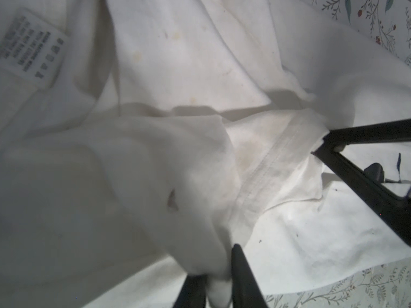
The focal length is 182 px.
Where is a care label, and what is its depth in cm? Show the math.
Position in the image: (28, 46)
Edge pixels: (18, 76), (47, 23)
Size in pixels = √((47 − 18)² + (76 − 23)²) = 60 px
Physical size ≈ 3.0 cm
Distance = focal length × physical size / size in pixels = 182 × 3.0 / 60 = 9.1 cm
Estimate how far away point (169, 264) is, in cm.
10.7
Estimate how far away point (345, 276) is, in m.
0.21
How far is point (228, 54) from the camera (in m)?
0.11
